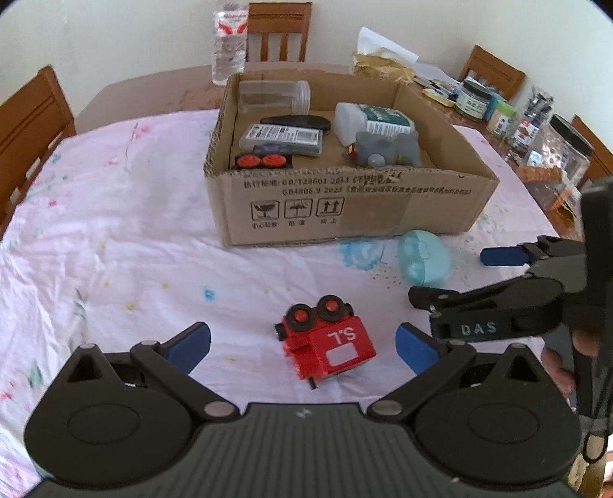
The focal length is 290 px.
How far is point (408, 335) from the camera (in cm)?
12.0
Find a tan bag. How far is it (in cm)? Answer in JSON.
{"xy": [380, 65], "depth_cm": 46.4}
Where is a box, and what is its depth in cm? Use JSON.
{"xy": [344, 207], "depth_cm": 20.9}
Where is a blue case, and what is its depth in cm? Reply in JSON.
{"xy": [423, 263], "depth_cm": 21.6}
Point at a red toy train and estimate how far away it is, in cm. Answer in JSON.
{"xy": [327, 342], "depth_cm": 16.4}
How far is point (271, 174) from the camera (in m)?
0.174
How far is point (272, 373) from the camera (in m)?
0.175
